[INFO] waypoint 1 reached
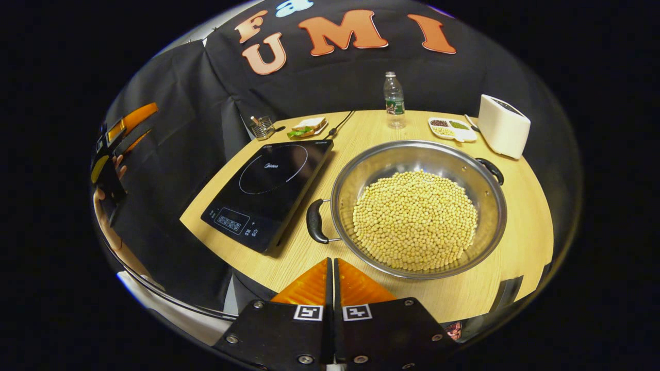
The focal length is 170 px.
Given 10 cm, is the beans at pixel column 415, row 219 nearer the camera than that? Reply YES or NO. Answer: NO
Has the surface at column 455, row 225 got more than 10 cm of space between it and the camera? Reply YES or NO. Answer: YES
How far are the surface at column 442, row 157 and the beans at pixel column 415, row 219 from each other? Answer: ~15.6 cm
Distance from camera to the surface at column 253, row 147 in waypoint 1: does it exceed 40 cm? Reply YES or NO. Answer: YES
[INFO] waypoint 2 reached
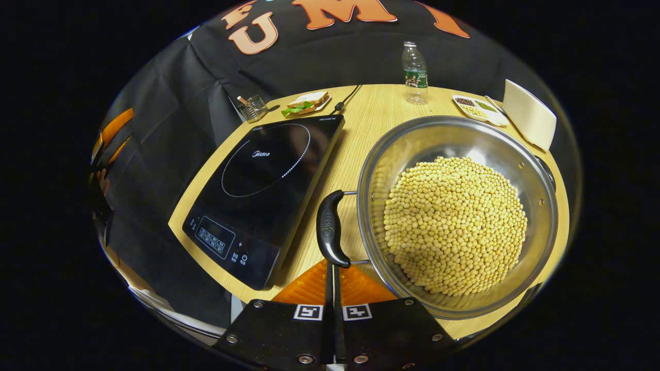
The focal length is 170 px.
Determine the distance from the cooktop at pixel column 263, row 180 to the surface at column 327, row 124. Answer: Roughly 15.7 cm.
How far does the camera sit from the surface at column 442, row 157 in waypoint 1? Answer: About 27.2 cm.
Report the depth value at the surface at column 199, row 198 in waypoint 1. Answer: The camera is 46.1 cm from the surface at column 199, row 198 in waypoint 1.
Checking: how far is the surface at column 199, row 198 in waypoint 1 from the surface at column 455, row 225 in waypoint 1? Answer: Roughly 72.0 cm in a straight line.
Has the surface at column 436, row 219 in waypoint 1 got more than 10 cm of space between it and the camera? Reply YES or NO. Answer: YES
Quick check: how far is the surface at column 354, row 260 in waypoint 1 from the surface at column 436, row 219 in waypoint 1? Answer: Best guess: 15.5 cm.
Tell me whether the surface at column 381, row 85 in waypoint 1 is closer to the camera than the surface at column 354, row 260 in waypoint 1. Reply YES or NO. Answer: NO
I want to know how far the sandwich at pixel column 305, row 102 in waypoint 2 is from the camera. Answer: Somewhere near 39.1 cm.
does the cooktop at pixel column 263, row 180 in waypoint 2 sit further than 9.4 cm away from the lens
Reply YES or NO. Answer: YES
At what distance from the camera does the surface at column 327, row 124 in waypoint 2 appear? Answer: Approximately 27.7 cm.
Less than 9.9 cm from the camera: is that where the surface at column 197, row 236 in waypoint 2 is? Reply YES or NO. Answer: NO
